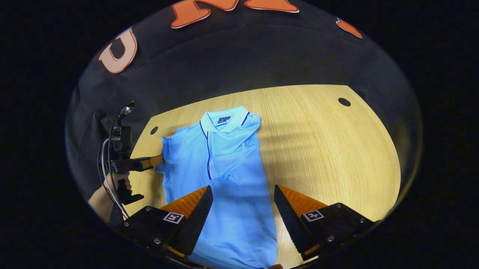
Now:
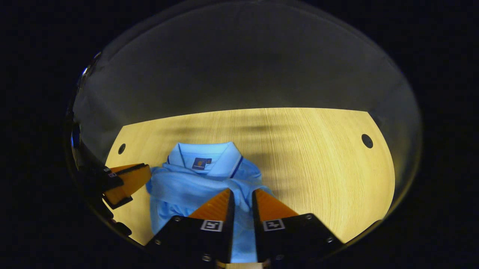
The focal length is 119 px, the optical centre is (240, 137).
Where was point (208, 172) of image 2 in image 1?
[227, 122]
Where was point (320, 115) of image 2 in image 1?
[302, 90]
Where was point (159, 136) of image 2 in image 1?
[189, 115]
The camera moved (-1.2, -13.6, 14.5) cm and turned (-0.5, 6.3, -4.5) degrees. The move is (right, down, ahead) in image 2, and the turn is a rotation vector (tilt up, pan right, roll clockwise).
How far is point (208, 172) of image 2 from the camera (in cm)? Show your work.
Same point in image 1: (227, 122)
Lens distortion: too large to triangulate
Depth by eye ≈ 23.5 cm
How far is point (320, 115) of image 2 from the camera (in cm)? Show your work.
Same point in image 1: (302, 90)
Lens distortion: too large to triangulate
Depth by eye ≈ 30.3 cm
